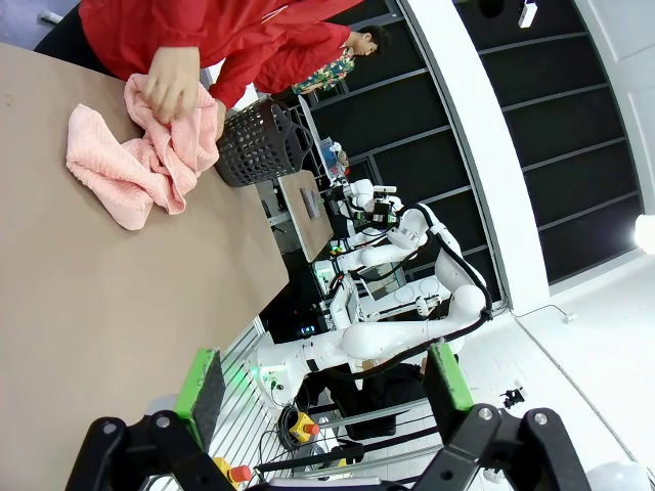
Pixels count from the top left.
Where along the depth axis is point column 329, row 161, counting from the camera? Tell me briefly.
Looks like 428 cm.
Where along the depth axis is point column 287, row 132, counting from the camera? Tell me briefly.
Around 104 cm.
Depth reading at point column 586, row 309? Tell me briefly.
Depth: 341 cm.
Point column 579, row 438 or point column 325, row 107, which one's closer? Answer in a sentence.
Point column 579, row 438 is nearer the lens.
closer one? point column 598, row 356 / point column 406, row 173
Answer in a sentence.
That would be point column 598, row 356.
